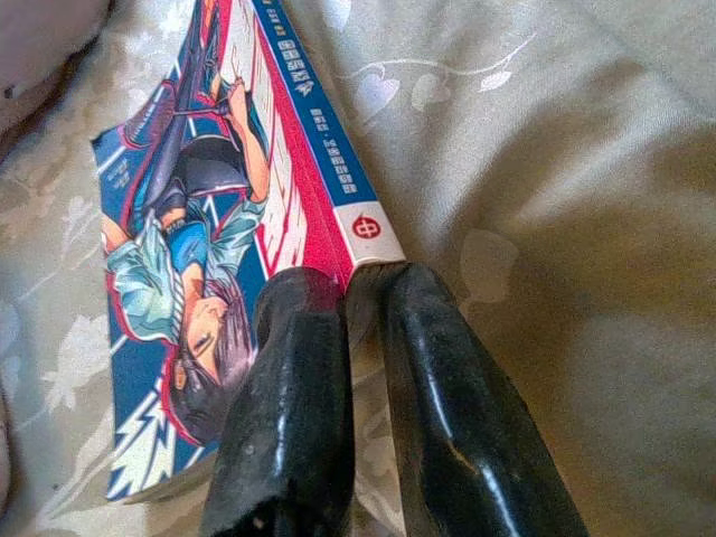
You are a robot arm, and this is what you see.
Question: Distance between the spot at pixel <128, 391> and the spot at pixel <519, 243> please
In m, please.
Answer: 0.16

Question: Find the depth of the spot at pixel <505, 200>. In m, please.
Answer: 0.12

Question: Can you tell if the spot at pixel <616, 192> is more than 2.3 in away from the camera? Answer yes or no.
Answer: Yes.

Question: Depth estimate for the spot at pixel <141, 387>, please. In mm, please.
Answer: 178

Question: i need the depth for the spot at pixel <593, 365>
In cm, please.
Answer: 10

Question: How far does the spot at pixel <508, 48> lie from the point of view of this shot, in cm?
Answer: 14

